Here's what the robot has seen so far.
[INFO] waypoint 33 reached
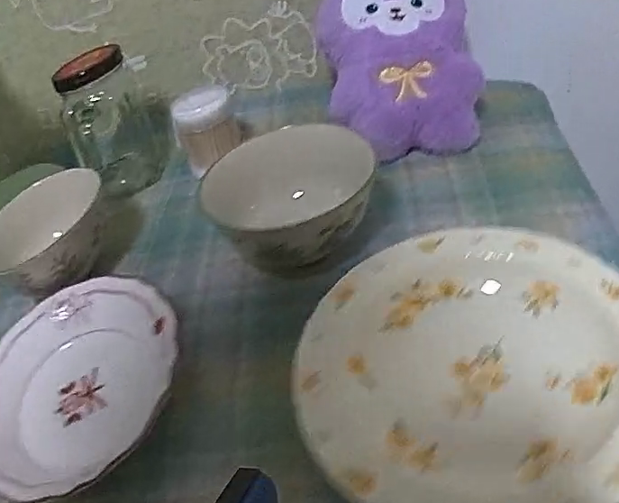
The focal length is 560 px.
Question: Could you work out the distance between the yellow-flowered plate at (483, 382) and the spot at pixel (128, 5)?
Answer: 52.4 centimeters

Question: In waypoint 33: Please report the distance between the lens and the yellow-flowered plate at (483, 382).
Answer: 29.8 centimeters

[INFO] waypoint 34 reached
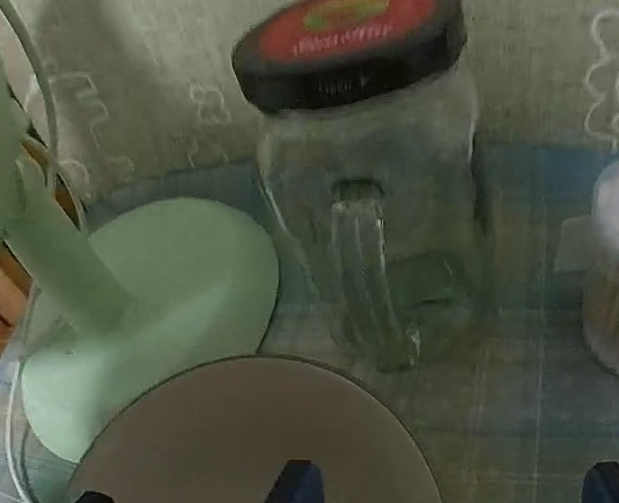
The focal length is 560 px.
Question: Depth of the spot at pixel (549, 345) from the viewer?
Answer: 21.5 centimeters

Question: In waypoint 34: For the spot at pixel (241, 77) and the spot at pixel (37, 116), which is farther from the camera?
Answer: the spot at pixel (37, 116)

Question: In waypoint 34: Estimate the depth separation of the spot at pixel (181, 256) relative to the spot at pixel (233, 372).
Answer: 12.9 centimeters

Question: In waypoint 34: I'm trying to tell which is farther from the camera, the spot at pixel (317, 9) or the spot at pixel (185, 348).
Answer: the spot at pixel (185, 348)

